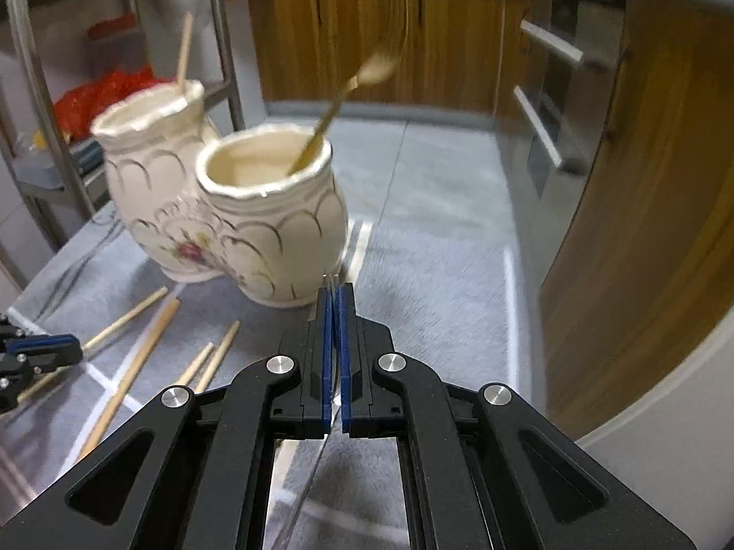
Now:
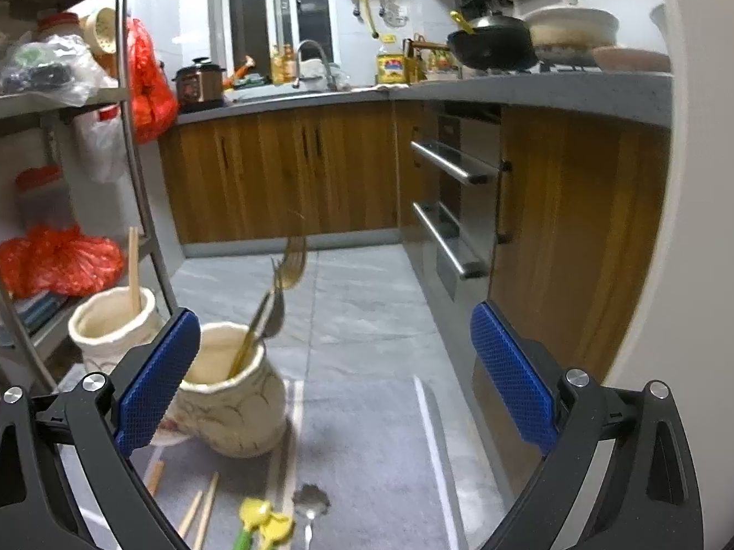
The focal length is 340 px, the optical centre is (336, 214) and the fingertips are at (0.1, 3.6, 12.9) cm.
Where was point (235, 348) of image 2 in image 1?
[293, 160]
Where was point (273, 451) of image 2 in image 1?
[316, 302]
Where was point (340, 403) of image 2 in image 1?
[411, 258]
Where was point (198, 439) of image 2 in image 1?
[227, 277]
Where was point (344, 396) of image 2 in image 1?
[418, 249]
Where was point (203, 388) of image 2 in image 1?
[235, 190]
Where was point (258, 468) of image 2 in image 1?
[292, 321]
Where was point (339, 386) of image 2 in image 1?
[414, 237]
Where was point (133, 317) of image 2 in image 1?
[169, 104]
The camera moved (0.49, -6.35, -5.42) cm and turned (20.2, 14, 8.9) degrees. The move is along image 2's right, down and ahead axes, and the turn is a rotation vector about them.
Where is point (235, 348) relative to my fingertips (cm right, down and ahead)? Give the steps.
Match in image 1: (293, 160)
Lens distortion: too large to triangulate
Estimated depth ≈ 26.1 cm
Right of the camera ≈ -8.6 cm
Down from the camera ≈ 11.3 cm
From the fingertips = (right, down, depth) - fingertips = (-8.6, 11.3, 26.1) - (0.1, 3.6, 12.9) = (-8.7, 7.7, 13.2) cm
Would the fingertips close on that exact spot? no
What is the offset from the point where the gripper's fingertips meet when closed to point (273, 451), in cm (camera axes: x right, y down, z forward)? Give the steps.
Match in image 1: (316, 302)
Lens distortion: too large to triangulate
Estimated depth ≈ 23.6 cm
Right of the camera ≈ -5.4 cm
Down from the camera ≈ 20.3 cm
From the fingertips = (right, down, depth) - fingertips = (-5.4, 20.3, 23.6) - (0.1, 3.6, 12.9) = (-5.5, 16.7, 10.7) cm
Would the fingertips close on that exact spot? no
